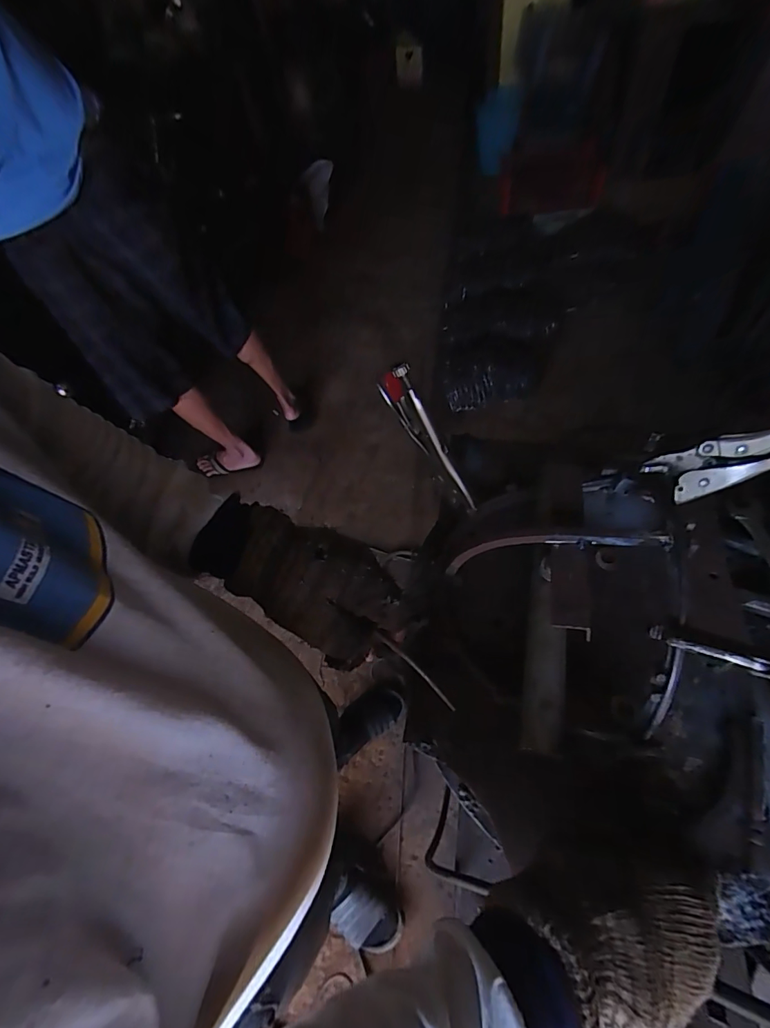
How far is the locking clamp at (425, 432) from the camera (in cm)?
41.4
